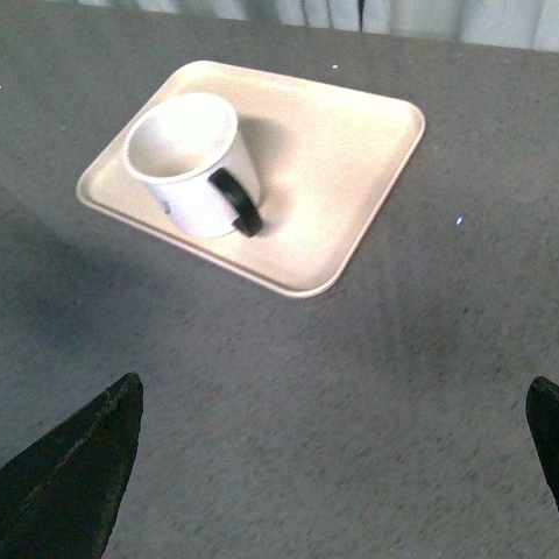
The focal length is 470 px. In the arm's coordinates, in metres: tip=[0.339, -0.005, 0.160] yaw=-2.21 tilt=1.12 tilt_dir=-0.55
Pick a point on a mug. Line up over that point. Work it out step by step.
Mug: pixel (184, 148)
Spot straight below the gripper: (370, 522)
Offset right in the picture ≈ -0.136 m
Offset up in the picture ≈ 0.282 m
Picture right, in the arm's axes = (cos(yaw), sin(yaw)) = (cos(-2.21), sin(-2.21)) = (-0.597, -0.803)
Picture up, in the arm's axes = (-sin(yaw), cos(yaw)) = (0.803, -0.597)
Move = offset right * picture right + offset up * picture up = -0.136 * (-0.597, -0.803) + 0.282 * (0.803, -0.597) = (0.308, -0.059) m
Goal = tip + move = (0.339, -0.005) + (0.308, -0.059) = (0.647, -0.064) m
Distance to move = sqrt(0.308^2 + (-0.059)^2) = 0.314 m
Lined up already (within 0.02 m)? 0.314 >= 0.02, so no
